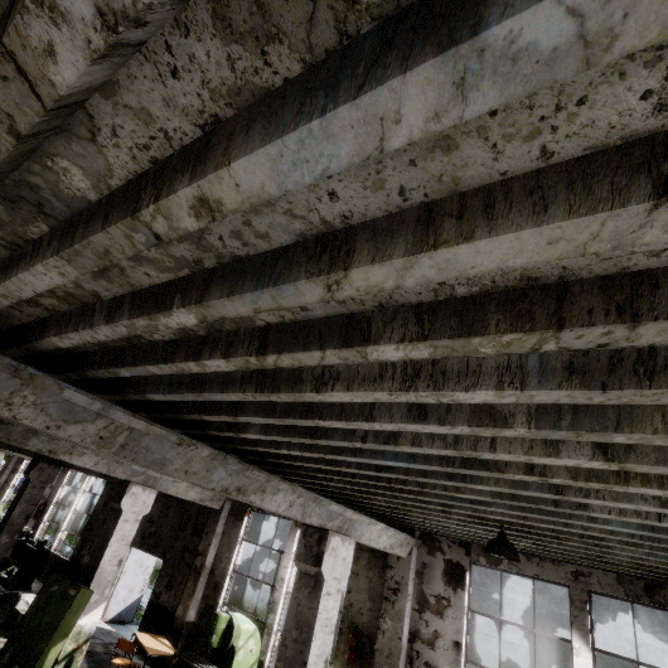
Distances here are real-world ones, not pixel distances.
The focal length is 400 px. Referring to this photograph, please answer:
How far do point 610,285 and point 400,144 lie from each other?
939 millimetres

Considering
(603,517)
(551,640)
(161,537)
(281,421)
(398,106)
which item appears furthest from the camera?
(551,640)

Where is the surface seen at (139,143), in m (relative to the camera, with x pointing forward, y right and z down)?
(1.34, -0.67, -0.66)

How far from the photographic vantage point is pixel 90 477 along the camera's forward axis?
17437 mm

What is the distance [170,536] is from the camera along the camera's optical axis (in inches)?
507

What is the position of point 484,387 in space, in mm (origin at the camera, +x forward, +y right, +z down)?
(2053, 744, 262)

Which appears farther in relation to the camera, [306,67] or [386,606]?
[386,606]

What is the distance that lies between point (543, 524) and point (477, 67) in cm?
527

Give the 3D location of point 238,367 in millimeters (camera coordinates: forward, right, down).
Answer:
(2568, -616, 210)

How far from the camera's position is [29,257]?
2.05m

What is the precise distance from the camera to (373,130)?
3.09 feet

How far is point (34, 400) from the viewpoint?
334 cm

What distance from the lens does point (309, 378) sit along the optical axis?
8.87 feet

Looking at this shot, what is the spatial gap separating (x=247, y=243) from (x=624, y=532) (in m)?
4.92

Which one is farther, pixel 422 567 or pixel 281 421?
pixel 422 567

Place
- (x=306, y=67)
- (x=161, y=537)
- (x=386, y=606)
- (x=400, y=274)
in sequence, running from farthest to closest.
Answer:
1. (x=161, y=537)
2. (x=386, y=606)
3. (x=400, y=274)
4. (x=306, y=67)

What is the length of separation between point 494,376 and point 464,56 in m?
1.56

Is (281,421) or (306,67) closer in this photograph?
(306,67)

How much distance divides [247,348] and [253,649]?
31.1ft

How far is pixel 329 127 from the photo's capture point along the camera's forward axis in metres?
0.96

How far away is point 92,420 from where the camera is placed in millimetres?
3699

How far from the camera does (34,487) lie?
13042 mm

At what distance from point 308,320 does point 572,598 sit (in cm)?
793
